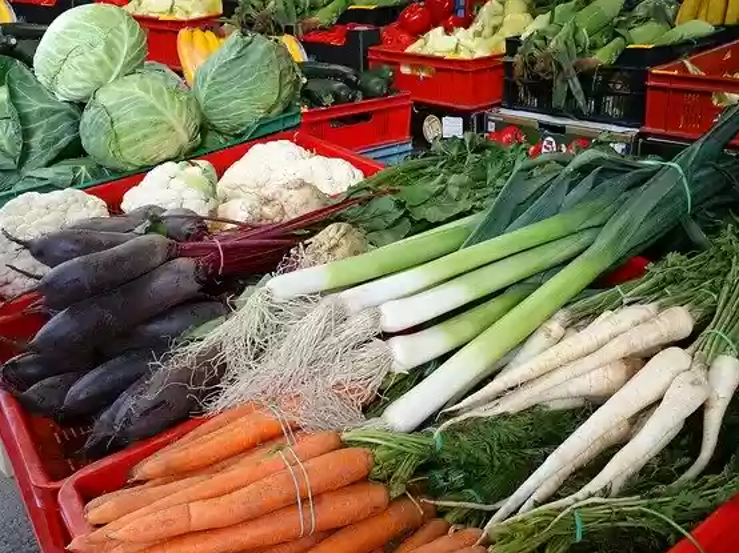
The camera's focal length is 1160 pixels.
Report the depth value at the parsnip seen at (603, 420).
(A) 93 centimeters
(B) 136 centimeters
A
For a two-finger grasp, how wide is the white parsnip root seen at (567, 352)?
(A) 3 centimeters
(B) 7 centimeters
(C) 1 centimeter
A
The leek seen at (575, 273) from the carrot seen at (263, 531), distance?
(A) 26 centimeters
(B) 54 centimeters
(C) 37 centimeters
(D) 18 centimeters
C
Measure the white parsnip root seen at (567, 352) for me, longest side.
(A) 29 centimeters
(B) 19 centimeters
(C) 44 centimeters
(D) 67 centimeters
B
